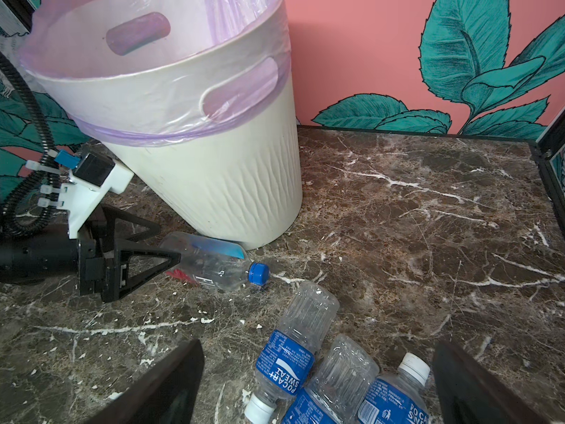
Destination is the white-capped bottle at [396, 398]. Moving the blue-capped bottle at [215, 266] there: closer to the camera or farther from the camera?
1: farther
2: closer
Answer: 2: closer
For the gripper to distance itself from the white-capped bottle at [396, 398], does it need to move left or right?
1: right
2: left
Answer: 2: left
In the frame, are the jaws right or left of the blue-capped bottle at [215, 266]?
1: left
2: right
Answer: 2: right
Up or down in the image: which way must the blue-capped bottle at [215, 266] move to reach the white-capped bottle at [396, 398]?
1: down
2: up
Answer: 1: down
